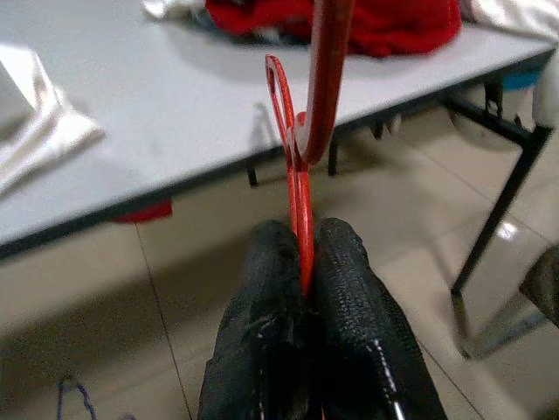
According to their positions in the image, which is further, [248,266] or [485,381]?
[485,381]

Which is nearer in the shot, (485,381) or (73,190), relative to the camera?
(73,190)

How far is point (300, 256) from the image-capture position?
8.0 cm

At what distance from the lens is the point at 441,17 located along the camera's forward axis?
1.094ft

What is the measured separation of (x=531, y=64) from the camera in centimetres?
33.7

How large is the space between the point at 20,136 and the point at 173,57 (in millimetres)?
173

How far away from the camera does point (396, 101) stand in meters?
0.28

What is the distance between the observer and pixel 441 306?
93.0cm

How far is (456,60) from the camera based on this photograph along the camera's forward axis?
323 mm

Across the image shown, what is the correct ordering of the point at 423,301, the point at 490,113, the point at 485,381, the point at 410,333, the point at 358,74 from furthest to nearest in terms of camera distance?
the point at 423,301, the point at 485,381, the point at 490,113, the point at 358,74, the point at 410,333

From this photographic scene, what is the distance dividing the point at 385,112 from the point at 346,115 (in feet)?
0.11

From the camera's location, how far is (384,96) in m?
0.28

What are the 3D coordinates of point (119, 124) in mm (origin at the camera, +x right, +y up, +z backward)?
(-127, 67, -274)

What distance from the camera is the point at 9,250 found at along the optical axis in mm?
192

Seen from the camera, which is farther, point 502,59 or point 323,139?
point 502,59

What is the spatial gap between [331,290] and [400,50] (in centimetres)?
33.1

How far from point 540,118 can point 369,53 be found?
21.8cm

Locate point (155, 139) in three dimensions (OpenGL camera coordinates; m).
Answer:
(-0.092, 0.051, -0.255)

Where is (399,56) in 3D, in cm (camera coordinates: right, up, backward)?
(11.4, 14.8, -33.8)

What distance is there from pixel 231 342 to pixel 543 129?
2.331 ft

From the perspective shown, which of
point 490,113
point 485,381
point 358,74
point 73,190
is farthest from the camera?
point 485,381

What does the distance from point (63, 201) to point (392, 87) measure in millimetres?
259

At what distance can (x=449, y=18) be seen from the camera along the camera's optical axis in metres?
0.34
